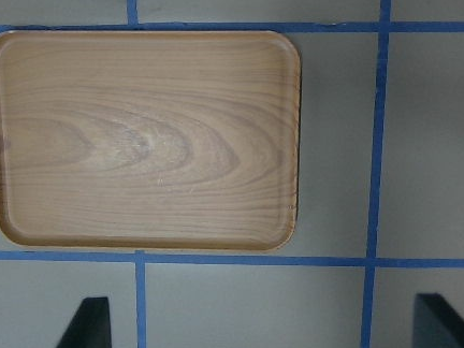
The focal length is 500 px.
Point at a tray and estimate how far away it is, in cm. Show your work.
Pixel: (136, 139)
Edges: (141, 245), (142, 32)
Span in the image = sqrt((142 - 141)**2 + (245 - 32)**2) = 213 px
Real span ~ 22.2 cm
Distance from the camera = focal length * real span / span in the image = 500 * 22.2 / 213 = 52.1 cm
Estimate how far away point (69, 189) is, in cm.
51.8
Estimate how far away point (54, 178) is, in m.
0.516
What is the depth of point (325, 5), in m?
0.475
